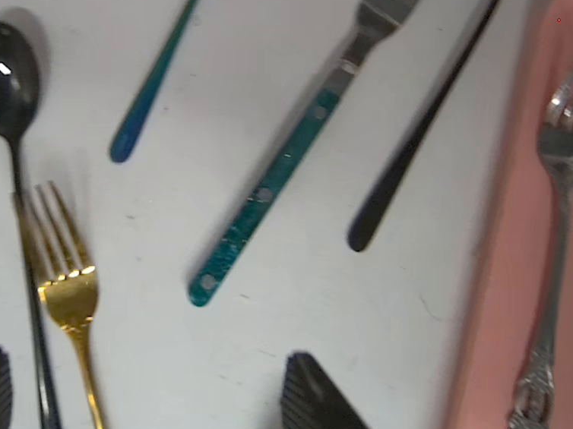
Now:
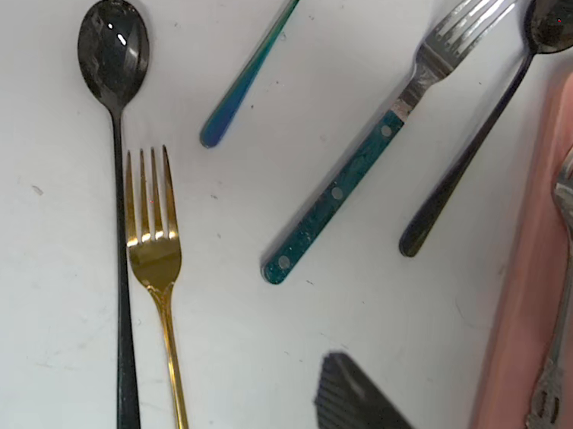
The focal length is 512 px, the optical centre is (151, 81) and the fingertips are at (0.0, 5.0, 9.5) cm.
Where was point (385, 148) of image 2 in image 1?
[319, 133]
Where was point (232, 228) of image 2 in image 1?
[152, 249]
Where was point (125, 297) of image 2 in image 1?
[40, 341]
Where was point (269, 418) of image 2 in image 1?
out of view
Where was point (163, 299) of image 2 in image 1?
[81, 337]
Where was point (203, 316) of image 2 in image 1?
[127, 349]
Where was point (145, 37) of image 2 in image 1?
[30, 59]
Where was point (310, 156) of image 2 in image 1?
[234, 154]
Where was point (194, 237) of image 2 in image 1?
[111, 264]
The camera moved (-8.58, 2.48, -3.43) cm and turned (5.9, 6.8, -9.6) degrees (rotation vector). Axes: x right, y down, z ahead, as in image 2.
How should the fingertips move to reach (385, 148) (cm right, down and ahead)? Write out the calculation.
Match in image 1: (319, 133)
Lens distortion: small
With the camera's turn undone = (319, 133) rotated by (-5.9, -6.8, 9.6) degrees = (241, 207)
Disparity in x = 241 − 385 = -144 px
Pixels from centre = 241 − 151 = 90 px
Depth = (focal length × move right − pixels from centre × move ahead) ÷ disparity = (512 × (-8.58) − 90 × (-3.43)) ÷ (-144) = (-4392.96 − (-308.7)) ÷ (-144) = -4084.26 ÷ (-144) = 28.4 cm
Right of the camera ≈ 13.0 cm
Down from the camera ≈ 3.5 cm
From the fingertips = (right, down, depth) − fingertips = (13.0, 3.5, 28.4) − (0.0, 5.0, 9.5) = (13.0, -1.5, 18.9) cm
Would the fingertips close on that exact spot? no
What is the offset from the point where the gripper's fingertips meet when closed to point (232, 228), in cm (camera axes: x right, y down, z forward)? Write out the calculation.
Match in image 1: (152, 249)
Lens distortion: small
With the camera's turn undone = (152, 249) rotated by (-5.9, -6.8, 9.6) degrees = (56, 304)
Disparity in x = 56 − 232 = -176 px
Pixels from centre = 56 − 151 = -95 px
Depth = (focal length × move right − pixels from centre × move ahead) ÷ disparity = (512 × (-8.58) − (-95) × (-3.43)) ÷ (-176) = (-4392.96 − 325.85) ÷ (-176) = -4718.81 ÷ (-176) = 26.8 cm
Right of the camera ≈ 4.2 cm
Down from the camera ≈ 7.2 cm
From the fingertips = (right, down, depth) − fingertips = (4.2, 7.2, 26.8) − (0.0, 5.0, 9.5) = (4.2, 2.2, 17.3) cm
Would the fingertips close on that exact spot? no
